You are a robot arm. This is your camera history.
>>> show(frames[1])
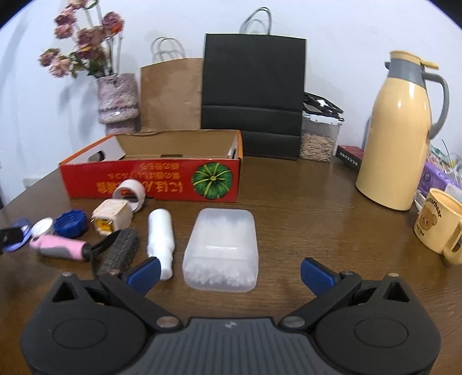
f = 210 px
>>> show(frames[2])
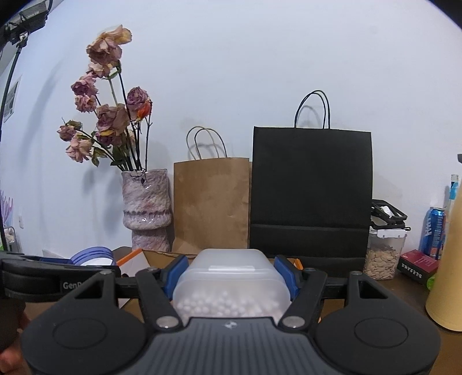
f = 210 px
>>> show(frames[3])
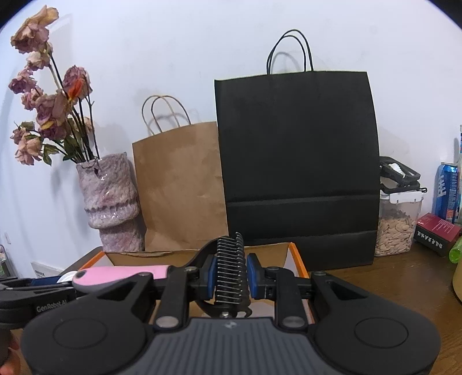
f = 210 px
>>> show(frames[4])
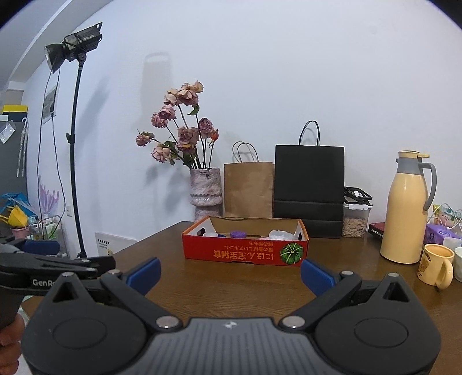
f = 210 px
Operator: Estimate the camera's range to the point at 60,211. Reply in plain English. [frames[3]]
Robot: I'd estimate 23.4 inches.
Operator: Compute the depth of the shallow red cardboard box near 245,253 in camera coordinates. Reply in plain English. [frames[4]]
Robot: Maybe 21.1 inches.
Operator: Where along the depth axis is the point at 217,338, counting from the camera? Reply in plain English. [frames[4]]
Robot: About 1.9 inches.
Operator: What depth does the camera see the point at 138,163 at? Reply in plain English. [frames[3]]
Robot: Its depth is about 17.2 inches.
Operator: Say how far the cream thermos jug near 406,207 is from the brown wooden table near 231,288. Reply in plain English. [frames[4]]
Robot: Roughly 19.7 inches.
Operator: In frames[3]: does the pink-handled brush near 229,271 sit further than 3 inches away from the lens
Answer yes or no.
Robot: yes
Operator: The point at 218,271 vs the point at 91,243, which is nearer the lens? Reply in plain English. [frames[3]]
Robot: The point at 218,271.
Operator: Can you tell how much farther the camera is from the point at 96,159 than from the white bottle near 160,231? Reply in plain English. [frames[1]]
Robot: Close to 7.1 inches.
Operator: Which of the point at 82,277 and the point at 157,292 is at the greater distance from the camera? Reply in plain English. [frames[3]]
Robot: Looks like the point at 82,277.
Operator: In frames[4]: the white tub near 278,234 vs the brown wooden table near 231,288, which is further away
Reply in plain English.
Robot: The white tub sits farther back.
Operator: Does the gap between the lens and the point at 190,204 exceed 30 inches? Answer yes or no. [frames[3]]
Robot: no
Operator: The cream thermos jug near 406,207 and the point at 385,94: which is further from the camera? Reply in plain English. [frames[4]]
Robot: The more distant is the point at 385,94.
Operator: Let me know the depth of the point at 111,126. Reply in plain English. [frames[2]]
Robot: Roughly 15.3 inches from the viewpoint.
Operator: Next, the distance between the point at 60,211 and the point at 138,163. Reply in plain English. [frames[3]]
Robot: They're about 18.0 inches apart.
